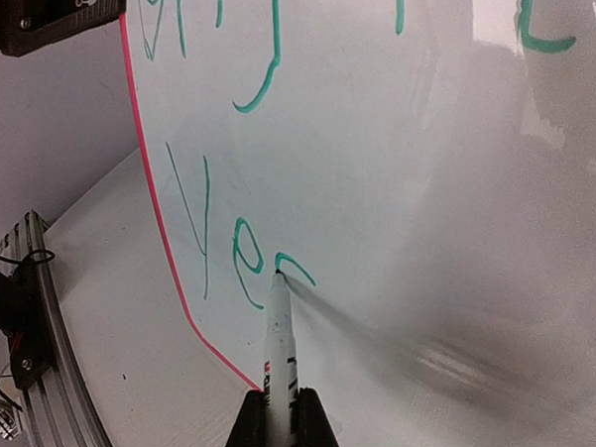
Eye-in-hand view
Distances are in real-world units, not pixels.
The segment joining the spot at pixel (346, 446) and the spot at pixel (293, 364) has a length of 11.0 centimetres.
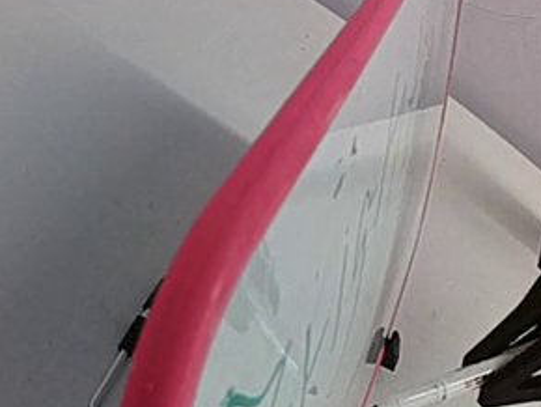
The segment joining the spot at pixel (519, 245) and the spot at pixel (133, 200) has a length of 41.2 centimetres.
